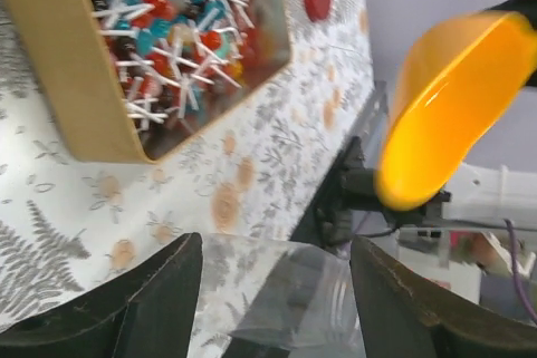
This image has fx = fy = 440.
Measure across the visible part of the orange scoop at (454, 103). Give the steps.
Physical span: about 4.7 cm
Edge pixels: (404, 64), (487, 129)
Apparent span = sqrt((487 - 404)^2 + (129 - 64)^2) = 105 px
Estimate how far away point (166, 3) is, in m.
0.27
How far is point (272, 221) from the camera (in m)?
0.45
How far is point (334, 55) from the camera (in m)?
0.58
